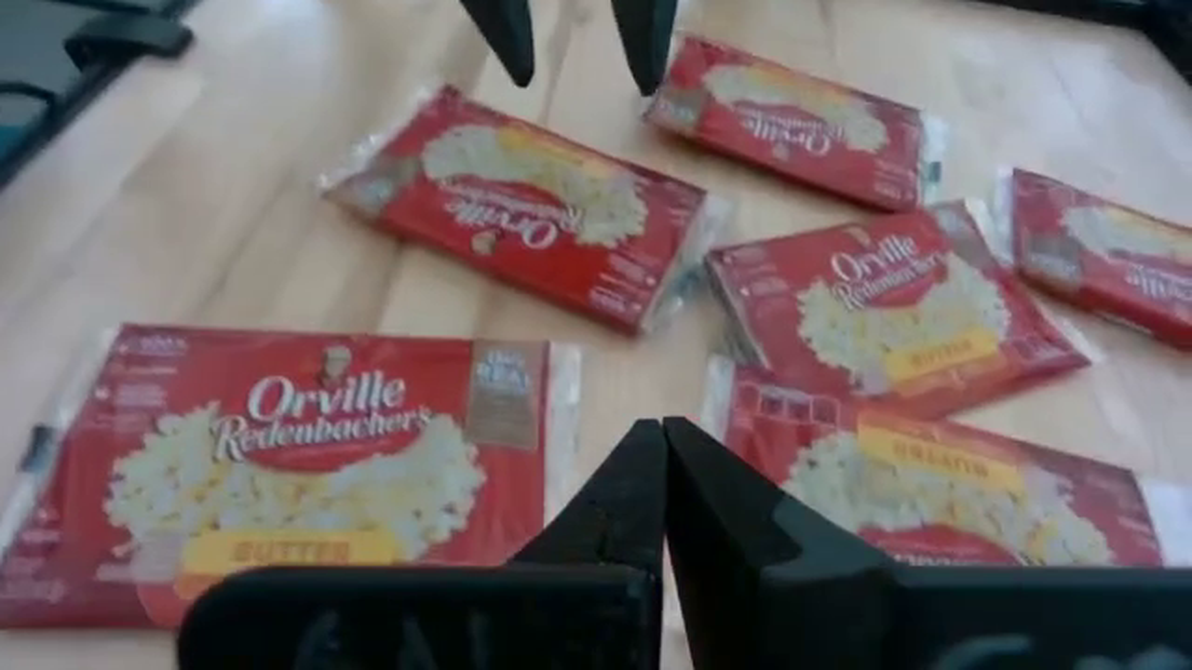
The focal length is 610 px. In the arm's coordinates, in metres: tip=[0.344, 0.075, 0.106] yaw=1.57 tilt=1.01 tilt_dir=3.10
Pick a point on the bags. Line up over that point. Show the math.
Bags: pixel (319, 456)
Going straight down, the gripper lands at: (610, 593)
Error right in the image ≈ -0.099 m
Error up in the image ≈ 0.042 m
Image right, in the arm's axes = (cos(yaw), sin(yaw)) = (cos(1.57), sin(1.57)) = (0.001, 1.000)
Image up, in the arm's axes = (-sin(yaw), cos(yaw)) = (-1.000, 0.001)
Move = error right · image right + error up · image up = -0.099 · (0.001, 1.000) + 0.042 · (-1.000, 0.001) = (-0.042, -0.099) m
Goal = tip + move = (0.344, 0.075) + (-0.042, -0.099) = (0.302, -0.024) m
Distance to move = √((-0.042)² + (-0.099)²) = 0.108 m
Already lined up (within 0.02 m)? 0.108 ≥ 0.02, so no
